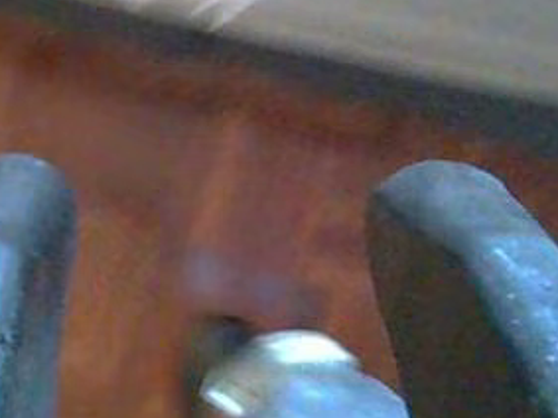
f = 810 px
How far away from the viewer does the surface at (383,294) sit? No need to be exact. Approximately 11 cm.
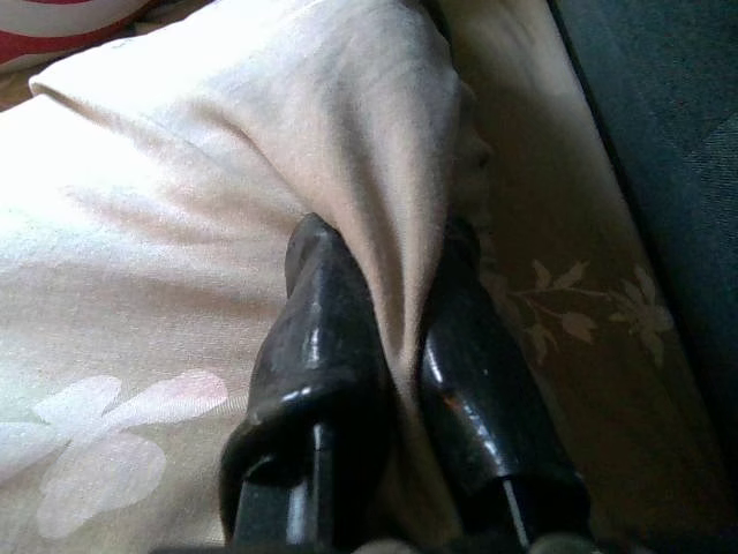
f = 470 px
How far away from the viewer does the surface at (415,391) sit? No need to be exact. Approximately 6 cm.
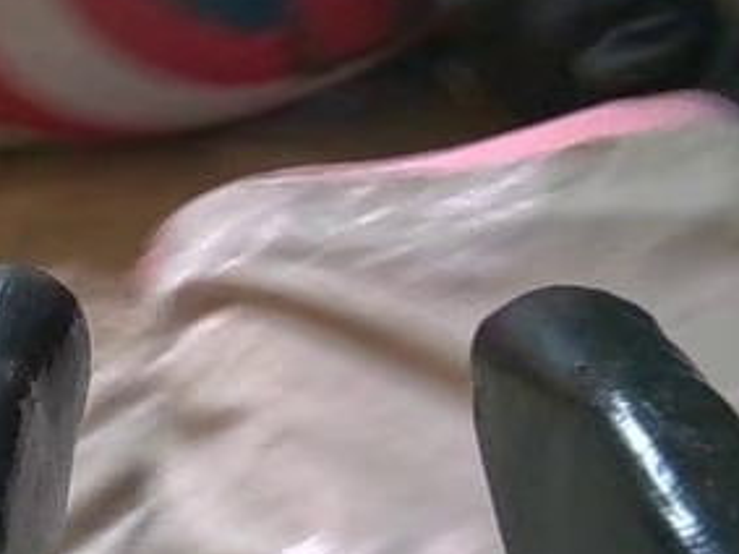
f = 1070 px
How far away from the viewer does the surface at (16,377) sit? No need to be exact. Approximately 8 cm.
